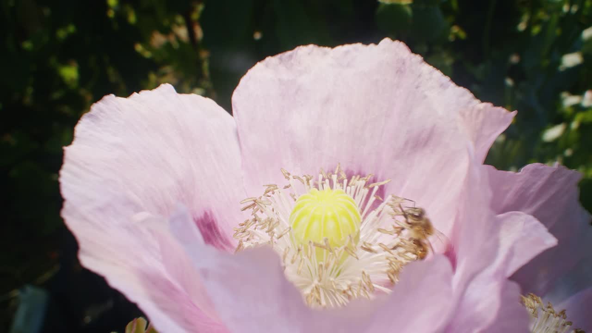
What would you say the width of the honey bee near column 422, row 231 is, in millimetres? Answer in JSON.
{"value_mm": 5}
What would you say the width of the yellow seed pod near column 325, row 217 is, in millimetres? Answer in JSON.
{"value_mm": 15}
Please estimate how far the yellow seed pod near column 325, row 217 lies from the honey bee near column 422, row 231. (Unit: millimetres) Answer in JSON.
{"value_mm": 20}
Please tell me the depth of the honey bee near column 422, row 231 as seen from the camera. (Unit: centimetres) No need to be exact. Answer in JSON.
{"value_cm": 16}
